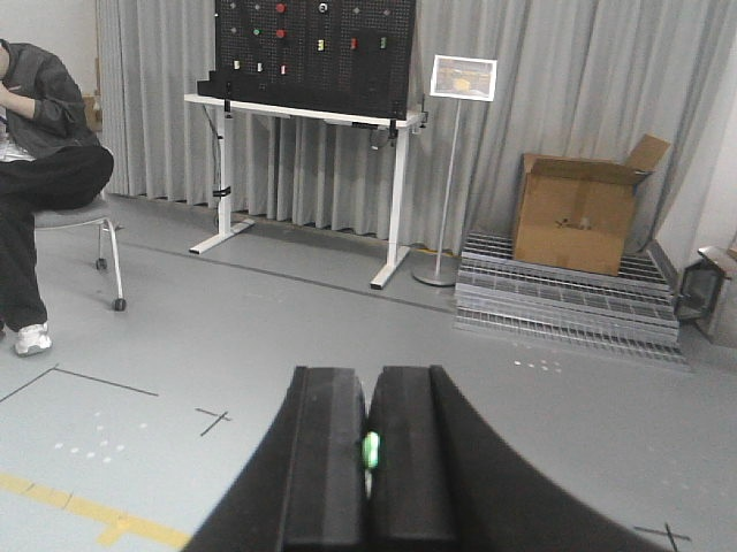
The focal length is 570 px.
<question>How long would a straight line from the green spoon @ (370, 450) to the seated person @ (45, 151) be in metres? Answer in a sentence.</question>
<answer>As the crow flies, the green spoon @ (370, 450) to the seated person @ (45, 151) is 2.48 m.</answer>
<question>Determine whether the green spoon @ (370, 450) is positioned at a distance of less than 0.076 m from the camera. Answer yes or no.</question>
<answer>no</answer>
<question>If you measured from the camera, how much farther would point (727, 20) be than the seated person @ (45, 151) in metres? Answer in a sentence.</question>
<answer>Compared with the seated person @ (45, 151), point (727, 20) is farther from the lens by 0.47 m.</answer>
